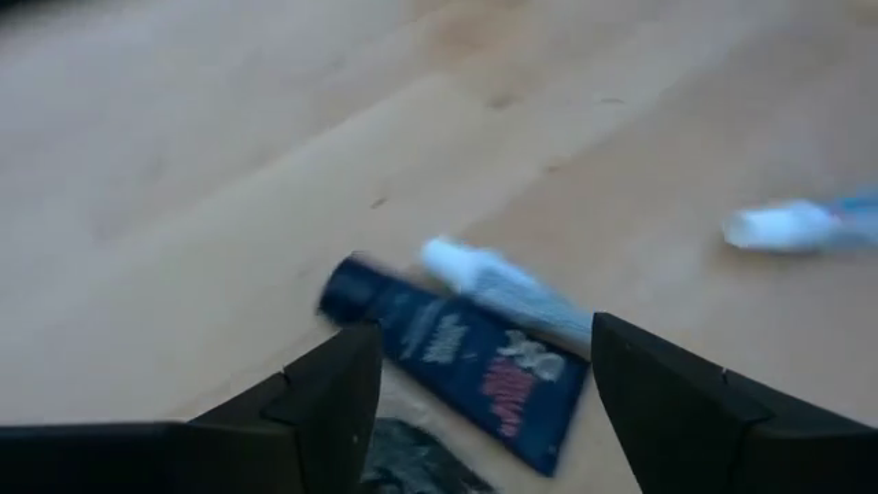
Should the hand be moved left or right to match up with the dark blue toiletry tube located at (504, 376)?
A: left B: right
B
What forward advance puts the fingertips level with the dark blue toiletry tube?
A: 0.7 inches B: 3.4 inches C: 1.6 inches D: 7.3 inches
C
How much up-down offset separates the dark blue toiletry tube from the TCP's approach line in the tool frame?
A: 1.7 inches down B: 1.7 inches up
A
